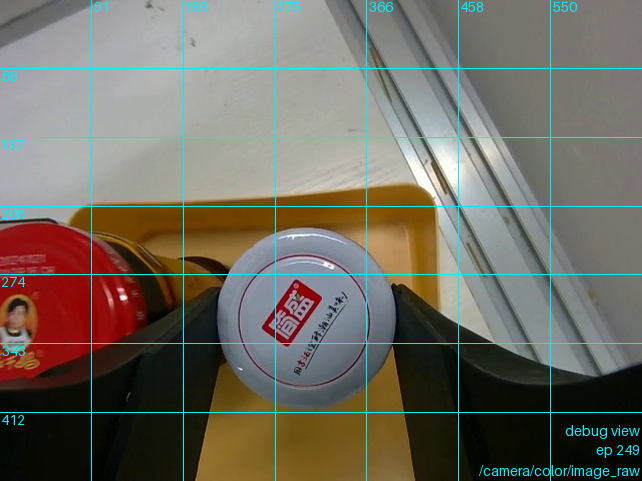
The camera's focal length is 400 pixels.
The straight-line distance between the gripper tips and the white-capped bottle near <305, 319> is 25 millimeters.
